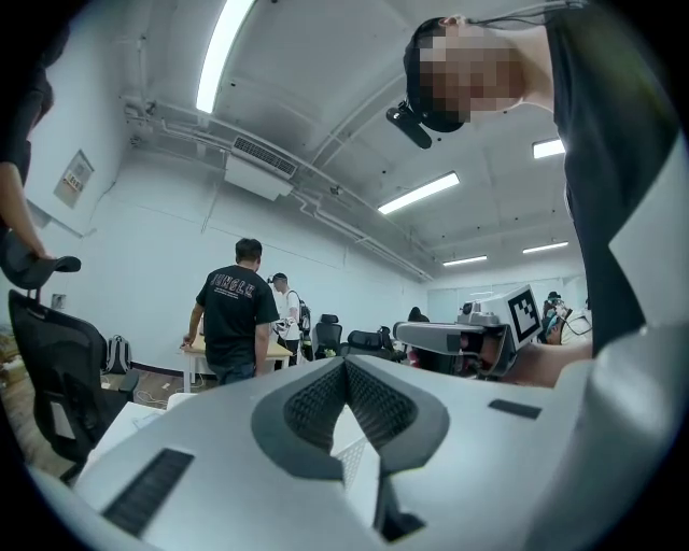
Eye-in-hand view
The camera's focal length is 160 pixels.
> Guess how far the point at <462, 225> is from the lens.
3.82 m
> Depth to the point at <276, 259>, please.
2.63 m
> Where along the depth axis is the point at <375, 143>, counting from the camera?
2.07 m
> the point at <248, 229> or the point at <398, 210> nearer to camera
the point at <248, 229>
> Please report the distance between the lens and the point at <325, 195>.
2.73 m
